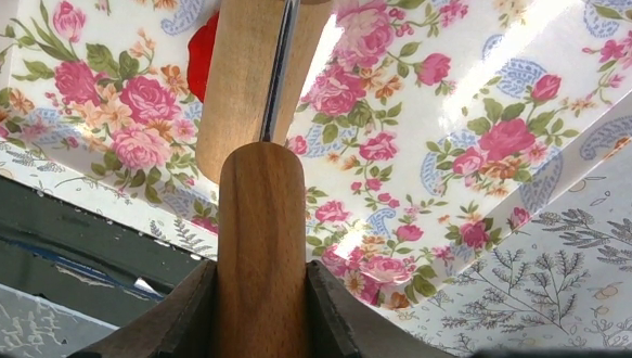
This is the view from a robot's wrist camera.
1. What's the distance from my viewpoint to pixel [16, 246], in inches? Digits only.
12.8
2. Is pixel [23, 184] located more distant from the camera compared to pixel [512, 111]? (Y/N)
Y
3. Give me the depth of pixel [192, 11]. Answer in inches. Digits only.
8.7
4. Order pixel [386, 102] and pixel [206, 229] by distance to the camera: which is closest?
pixel [386, 102]
